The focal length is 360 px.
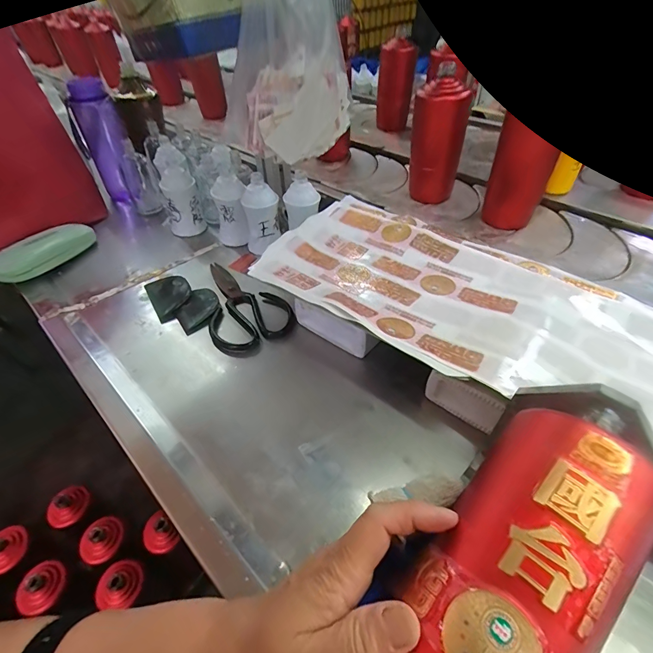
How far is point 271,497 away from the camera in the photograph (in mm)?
311

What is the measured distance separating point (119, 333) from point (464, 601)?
0.454m

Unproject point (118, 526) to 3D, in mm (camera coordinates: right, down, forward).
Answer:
(-393, 379, 685)

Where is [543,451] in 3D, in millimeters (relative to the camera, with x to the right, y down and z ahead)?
(124, 72, 207)

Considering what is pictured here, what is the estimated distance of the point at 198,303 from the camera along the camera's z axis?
19.24 inches

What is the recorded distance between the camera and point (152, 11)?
377mm

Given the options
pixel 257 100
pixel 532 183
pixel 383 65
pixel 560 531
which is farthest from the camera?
pixel 383 65

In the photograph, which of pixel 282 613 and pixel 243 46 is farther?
pixel 243 46

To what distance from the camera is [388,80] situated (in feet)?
2.694

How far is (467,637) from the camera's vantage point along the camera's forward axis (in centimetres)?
15.9

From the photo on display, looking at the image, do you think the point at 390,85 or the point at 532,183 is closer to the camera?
the point at 532,183

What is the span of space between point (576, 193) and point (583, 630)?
66.5 centimetres

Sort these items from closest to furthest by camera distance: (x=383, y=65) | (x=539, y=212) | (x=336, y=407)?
(x=336, y=407)
(x=539, y=212)
(x=383, y=65)

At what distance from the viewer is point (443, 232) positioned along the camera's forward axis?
1.653 ft

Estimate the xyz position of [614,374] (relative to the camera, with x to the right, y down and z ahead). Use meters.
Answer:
(0.265, 0.044, 0.334)

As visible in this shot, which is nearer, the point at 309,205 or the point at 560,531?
the point at 560,531

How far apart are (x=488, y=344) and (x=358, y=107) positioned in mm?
902

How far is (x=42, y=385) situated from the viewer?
1448 millimetres

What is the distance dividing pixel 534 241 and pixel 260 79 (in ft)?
1.457

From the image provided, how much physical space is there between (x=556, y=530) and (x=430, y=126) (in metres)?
0.568

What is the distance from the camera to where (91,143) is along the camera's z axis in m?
0.733

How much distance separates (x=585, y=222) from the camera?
1.867ft

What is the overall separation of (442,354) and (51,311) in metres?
0.485
